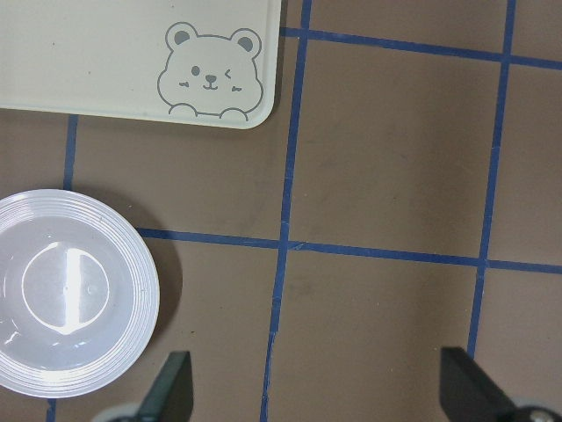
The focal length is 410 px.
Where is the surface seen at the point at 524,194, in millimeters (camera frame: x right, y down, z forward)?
(286, -19, 482)

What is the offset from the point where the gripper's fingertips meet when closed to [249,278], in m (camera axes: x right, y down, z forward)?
(-0.050, 0.020, 0.312)

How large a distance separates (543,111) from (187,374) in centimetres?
50.7

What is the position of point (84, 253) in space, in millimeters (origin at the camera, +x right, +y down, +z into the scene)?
(-219, 47, 452)

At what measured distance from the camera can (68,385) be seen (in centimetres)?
44.3

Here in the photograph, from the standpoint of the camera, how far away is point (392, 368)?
487 millimetres

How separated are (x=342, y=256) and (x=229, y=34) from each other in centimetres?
27.9

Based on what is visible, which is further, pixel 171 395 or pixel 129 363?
pixel 129 363

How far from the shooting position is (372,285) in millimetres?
480

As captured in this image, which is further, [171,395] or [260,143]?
[260,143]

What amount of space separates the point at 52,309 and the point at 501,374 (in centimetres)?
53.4

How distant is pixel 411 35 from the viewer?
1.522ft

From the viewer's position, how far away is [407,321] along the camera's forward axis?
19.08 inches

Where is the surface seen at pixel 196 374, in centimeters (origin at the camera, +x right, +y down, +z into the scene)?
(-10.1, 19.1, 47.6)

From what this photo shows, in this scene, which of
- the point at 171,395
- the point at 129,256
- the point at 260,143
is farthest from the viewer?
the point at 260,143

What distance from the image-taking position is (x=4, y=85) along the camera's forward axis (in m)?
0.441

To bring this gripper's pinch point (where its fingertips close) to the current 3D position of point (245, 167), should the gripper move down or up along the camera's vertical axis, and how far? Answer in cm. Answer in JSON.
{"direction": "up", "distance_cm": 10.7}

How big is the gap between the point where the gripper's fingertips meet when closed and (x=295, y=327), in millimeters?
328

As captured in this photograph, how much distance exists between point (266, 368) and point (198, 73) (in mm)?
346

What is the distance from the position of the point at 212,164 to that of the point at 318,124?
0.128 metres

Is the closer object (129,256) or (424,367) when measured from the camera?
(129,256)

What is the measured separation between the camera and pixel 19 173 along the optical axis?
17.76 inches

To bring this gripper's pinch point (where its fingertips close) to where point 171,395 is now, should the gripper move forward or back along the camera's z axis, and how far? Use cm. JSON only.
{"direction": "back", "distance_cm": 3.9}

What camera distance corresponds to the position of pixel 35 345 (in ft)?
1.479

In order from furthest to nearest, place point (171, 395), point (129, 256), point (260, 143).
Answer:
point (260, 143), point (129, 256), point (171, 395)

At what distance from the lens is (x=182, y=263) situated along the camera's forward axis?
0.467m

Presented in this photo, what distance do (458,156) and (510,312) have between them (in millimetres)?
199
